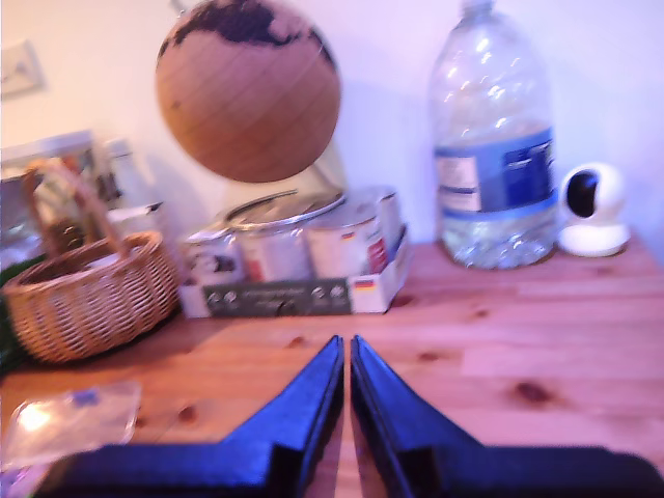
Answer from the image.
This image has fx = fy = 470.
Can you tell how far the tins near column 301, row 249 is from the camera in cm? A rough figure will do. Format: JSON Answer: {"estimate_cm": 61}
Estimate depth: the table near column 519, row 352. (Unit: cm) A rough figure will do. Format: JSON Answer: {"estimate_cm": 46}
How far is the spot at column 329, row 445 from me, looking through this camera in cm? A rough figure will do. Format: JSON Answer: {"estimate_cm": 10}
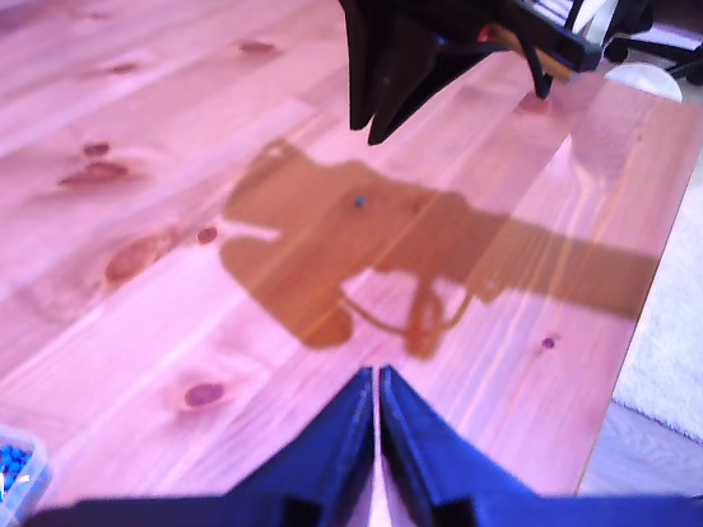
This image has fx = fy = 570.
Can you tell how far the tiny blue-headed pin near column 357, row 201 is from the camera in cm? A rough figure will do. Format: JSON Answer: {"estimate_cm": 35}
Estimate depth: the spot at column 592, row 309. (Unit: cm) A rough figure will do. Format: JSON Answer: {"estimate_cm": 30}
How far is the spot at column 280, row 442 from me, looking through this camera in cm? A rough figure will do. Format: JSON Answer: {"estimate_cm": 24}
